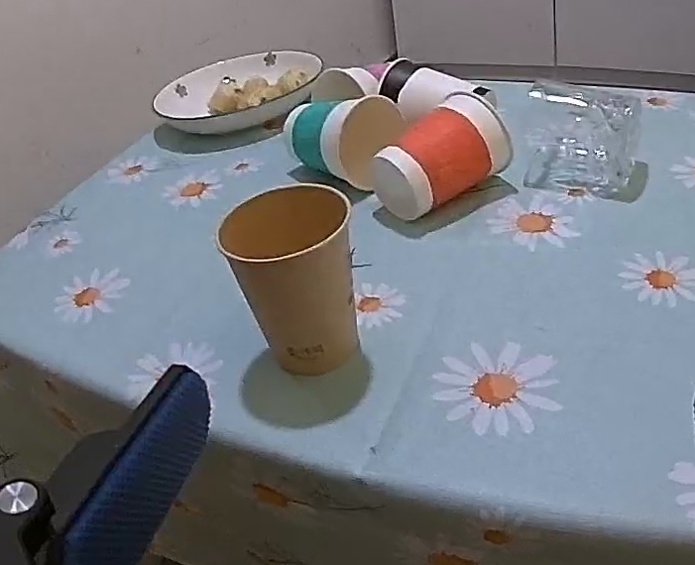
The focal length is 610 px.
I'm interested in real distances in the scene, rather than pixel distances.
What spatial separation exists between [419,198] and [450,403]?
0.166 metres

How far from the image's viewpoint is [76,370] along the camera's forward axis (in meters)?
0.373

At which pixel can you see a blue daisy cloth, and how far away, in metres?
(603, 340), 0.316 metres

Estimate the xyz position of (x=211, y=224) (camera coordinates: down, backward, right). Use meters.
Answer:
(-0.046, -0.494, -0.113)

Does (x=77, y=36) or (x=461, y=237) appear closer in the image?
(x=461, y=237)

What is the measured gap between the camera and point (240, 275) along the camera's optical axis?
0.299m

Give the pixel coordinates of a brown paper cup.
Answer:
[296,277]

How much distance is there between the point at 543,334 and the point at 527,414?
5.9 cm

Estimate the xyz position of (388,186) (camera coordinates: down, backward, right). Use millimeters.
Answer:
(-69, -435, 29)

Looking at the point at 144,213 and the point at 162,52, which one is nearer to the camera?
the point at 144,213

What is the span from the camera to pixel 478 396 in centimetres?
30.5

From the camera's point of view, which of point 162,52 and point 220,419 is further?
point 162,52

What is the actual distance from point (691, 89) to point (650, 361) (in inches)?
61.88

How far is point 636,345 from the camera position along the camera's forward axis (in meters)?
0.308

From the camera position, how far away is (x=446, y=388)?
315 mm

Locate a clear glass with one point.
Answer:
[584,143]

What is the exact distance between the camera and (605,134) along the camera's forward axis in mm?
406

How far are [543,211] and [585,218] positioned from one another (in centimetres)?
3.2

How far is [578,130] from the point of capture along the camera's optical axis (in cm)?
41.8

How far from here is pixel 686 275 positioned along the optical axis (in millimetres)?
341
